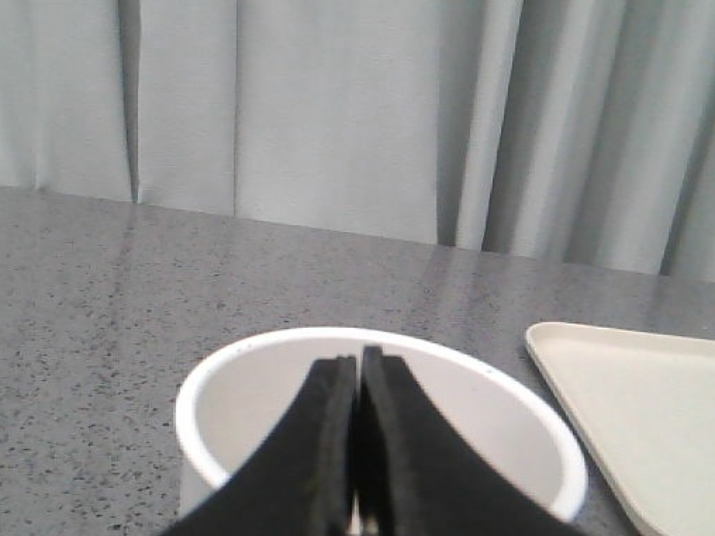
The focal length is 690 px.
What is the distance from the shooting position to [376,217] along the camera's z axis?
0.638m

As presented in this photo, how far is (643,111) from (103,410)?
0.535 m

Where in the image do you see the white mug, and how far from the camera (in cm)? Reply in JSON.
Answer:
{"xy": [504, 428], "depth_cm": 18.9}

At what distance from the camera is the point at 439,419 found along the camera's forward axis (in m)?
0.096

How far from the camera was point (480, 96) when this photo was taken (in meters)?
0.610

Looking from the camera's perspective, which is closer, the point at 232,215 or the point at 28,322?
the point at 28,322

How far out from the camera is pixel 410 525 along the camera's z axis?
0.069 meters

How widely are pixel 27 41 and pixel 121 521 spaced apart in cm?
48.2

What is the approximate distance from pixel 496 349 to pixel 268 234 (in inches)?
9.57

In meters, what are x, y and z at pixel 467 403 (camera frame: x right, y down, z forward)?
(0.032, 0.039, 0.200)

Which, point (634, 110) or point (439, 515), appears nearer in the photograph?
point (439, 515)

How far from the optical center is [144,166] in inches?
24.14

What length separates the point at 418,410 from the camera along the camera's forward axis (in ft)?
0.323

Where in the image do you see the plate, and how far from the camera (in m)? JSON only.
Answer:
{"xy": [694, 457], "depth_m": 0.339}

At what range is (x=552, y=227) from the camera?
670 mm

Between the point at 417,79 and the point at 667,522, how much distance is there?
1.357 ft

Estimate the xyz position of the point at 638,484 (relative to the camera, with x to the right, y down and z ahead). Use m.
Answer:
(0.124, 0.096, 0.311)

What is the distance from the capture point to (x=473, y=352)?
1.387ft

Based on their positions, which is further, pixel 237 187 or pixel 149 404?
pixel 237 187
